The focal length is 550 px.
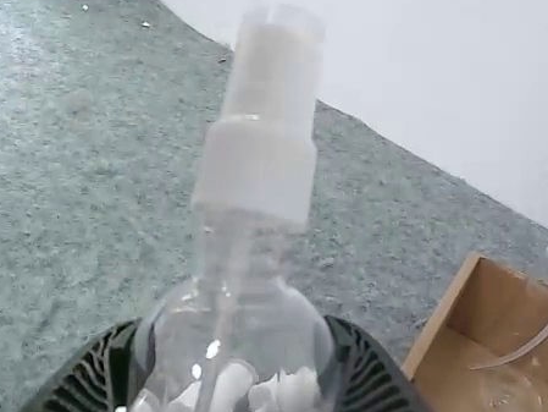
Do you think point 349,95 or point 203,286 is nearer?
point 203,286

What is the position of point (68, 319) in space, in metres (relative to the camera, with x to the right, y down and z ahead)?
(-0.095, 0.053, 0.252)

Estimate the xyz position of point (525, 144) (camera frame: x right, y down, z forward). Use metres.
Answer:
(0.192, -0.046, 0.430)

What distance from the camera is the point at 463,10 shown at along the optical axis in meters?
0.424

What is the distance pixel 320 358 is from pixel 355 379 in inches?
0.59

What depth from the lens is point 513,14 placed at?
0.403 meters

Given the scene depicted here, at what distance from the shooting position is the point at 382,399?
95 mm

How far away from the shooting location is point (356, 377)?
4.05 inches

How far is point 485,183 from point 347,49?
6.54 inches

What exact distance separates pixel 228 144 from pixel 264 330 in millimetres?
40

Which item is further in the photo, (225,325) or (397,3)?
(397,3)

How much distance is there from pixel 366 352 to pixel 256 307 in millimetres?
25

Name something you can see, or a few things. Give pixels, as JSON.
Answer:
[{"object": "clear plastic bottle", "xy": [227, 396]}]

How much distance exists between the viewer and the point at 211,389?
0.368ft

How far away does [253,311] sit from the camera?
0.118 m

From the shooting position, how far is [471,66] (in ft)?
1.425

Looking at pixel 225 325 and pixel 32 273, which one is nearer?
pixel 225 325

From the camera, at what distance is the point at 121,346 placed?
111 mm
